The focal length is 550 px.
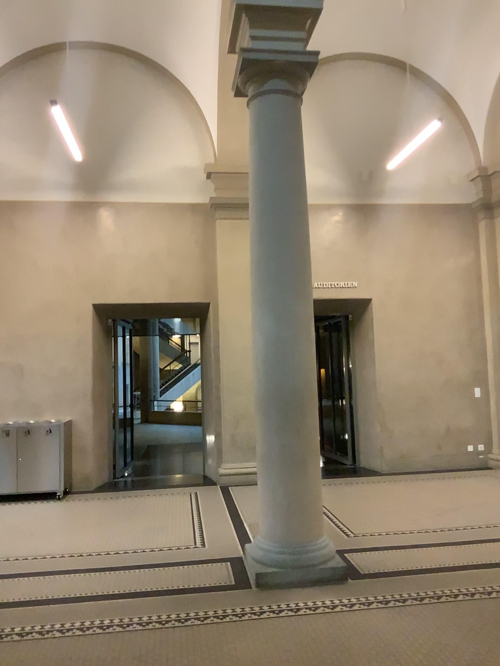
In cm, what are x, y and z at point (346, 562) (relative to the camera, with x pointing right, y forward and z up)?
(79, 448, -192)

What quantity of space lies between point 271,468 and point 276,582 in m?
0.83

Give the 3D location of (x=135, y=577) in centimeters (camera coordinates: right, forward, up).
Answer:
(-87, 424, -193)

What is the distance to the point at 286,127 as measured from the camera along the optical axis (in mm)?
4637

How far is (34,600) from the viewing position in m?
3.81

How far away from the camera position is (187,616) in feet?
11.8

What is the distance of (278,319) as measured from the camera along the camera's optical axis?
4.45 m

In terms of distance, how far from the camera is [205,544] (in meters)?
4.99

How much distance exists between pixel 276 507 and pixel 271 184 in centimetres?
261

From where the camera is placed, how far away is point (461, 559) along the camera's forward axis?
445 cm

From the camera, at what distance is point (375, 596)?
380 centimetres

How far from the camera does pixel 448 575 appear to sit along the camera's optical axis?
416 cm

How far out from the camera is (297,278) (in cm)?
447

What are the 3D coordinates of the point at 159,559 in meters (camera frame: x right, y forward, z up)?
(-0.75, 4.61, -1.95)
